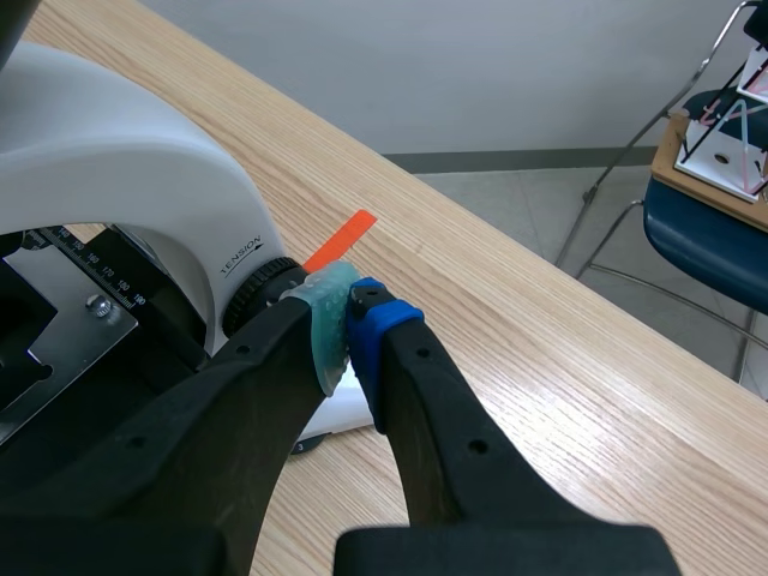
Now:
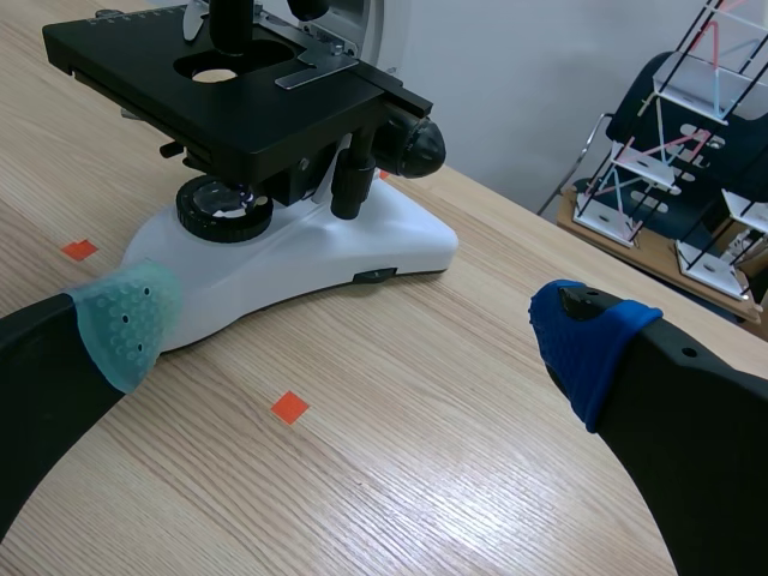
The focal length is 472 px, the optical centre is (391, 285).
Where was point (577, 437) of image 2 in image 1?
out of view
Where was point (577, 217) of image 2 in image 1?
[681, 163]
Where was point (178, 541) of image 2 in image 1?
out of view
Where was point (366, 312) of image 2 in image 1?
[292, 491]
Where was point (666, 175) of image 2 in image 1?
out of view
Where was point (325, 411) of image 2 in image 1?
out of view
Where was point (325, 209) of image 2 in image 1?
hidden
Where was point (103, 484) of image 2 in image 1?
out of view
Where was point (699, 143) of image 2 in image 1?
out of view
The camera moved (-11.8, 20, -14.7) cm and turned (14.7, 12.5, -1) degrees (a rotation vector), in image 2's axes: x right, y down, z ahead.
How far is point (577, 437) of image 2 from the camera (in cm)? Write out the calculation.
In image 1: out of view, so can't triangulate
Estimated depth ≈ 38.1 cm
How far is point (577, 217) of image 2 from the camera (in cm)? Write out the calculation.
In image 1: (681, 163)
Lens distortion: small
Corrected for the turn = (681, 163) rotated by (-14.7, -12.5, 1) degrees = (549, 296)
Parallax in y = 296 − 217 = 79 px
Pixels from centre = 296 − 285 = 11 px
Depth = (focal length × move down − pixels from centre × move ahead) / parallax = (472 × 20 − 11 × (-14.7)) / 79 = (9440 − (-161.7)) / 79 = 9601.7 / 79 = 121.5 cm
